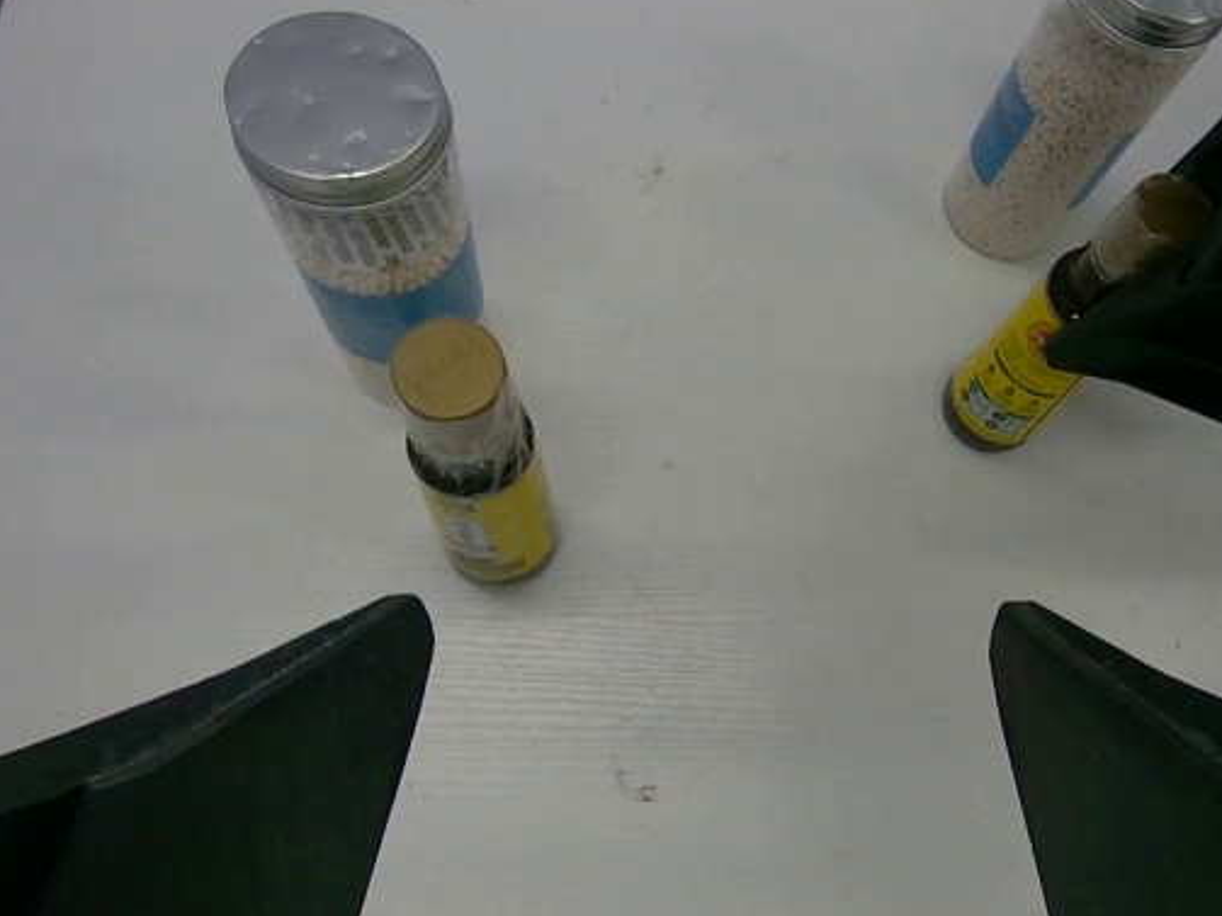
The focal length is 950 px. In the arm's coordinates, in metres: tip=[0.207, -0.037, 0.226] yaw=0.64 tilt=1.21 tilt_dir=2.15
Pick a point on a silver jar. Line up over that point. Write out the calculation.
Silver jar: at (336, 98)
Spot straight below the gripper: (638, 740)
Offset right in the picture: about -0.095 m
Offset up in the picture: about 0.153 m
Picture right, in the arm's axes = (cos(yaw), sin(yaw)) = (cos(0.64), sin(0.64)) = (0.802, 0.597)
Picture up, in the arm's axes = (-sin(yaw), cos(yaw)) = (-0.597, 0.802)
Move = offset right * picture right + offset up * picture up = -0.095 * (0.802, 0.597) + 0.153 * (-0.597, 0.802) = (-0.168, 0.066) m
New position = tip + move = (0.207, -0.037) + (-0.168, 0.066) = (0.039, 0.029) m
Length of the move = sqrt((-0.168)^2 + 0.066^2) = 0.180 m
Already lined up (within 0.02 m)? 0.180 >= 0.02, so no
